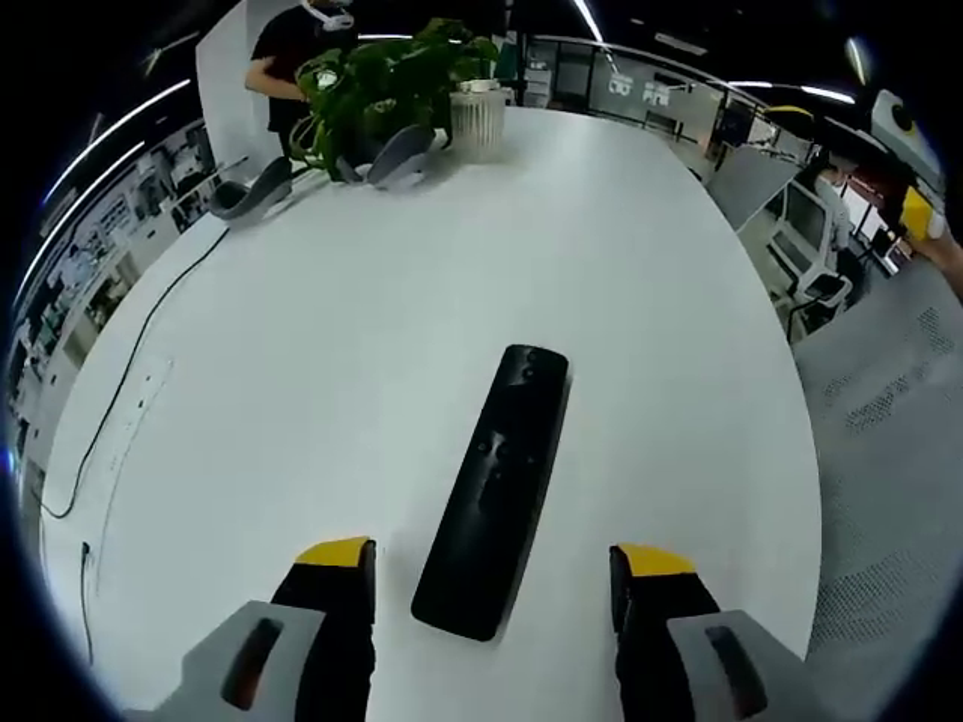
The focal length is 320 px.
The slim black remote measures 4 cm across.
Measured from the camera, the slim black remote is 13 cm away.
